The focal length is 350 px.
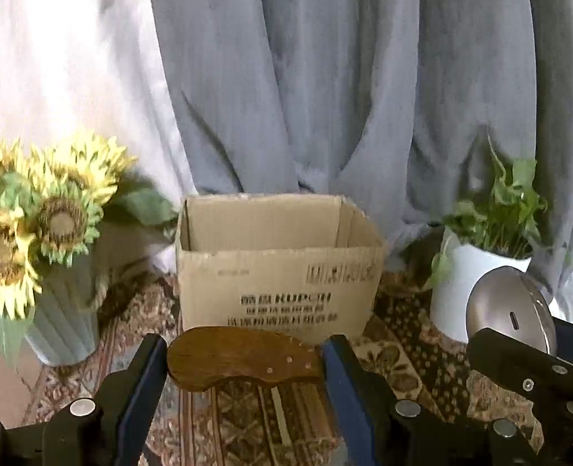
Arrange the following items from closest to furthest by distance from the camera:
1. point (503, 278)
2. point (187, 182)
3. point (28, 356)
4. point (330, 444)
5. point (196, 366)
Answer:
1. point (196, 366)
2. point (503, 278)
3. point (330, 444)
4. point (28, 356)
5. point (187, 182)

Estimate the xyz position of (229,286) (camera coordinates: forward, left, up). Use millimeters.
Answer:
(358, 59, -56)

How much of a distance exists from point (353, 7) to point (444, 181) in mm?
298

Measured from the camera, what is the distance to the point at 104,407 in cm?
6.7

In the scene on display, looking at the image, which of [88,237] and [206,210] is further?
[206,210]

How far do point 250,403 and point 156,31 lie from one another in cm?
49.0

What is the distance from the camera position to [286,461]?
28.2cm

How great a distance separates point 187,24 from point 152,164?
188 millimetres

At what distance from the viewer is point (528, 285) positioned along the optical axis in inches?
5.09

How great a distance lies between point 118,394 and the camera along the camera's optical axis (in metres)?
0.07

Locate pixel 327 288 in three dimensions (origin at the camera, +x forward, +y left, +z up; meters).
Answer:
(0.384, -0.047, -0.061)

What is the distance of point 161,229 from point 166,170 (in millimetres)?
89

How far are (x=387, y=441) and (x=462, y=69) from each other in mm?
492

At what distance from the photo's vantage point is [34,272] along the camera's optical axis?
20.6cm

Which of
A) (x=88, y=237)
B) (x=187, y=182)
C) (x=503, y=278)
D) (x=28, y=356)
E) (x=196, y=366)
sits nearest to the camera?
(x=196, y=366)

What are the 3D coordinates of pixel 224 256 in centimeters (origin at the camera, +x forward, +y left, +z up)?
(33.8, 6.1, -2.3)

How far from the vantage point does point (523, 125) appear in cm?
39.4

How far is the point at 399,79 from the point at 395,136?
7.4cm

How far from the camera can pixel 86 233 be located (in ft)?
0.81

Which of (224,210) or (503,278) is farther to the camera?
(224,210)

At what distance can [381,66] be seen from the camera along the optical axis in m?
0.37

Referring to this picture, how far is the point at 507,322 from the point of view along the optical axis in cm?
12.5

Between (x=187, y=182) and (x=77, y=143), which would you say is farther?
(x=187, y=182)
